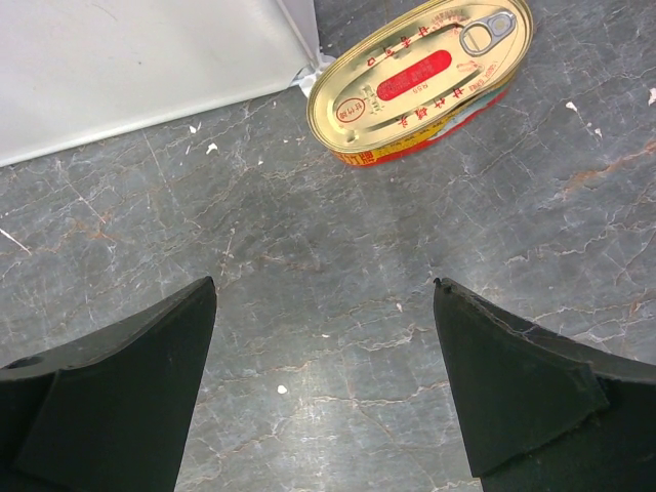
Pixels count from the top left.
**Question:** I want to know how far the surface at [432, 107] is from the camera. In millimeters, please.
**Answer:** Somewhere near 249mm.

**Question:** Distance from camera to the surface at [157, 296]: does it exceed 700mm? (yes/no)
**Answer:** no

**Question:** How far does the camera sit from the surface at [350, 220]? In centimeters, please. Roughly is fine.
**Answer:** It's 30cm away.

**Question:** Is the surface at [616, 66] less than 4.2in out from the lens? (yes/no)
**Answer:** no

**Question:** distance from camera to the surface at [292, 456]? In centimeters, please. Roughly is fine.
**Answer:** The camera is 30cm from the surface at [292, 456].

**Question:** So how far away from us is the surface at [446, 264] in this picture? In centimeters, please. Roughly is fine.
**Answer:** Around 28cm.

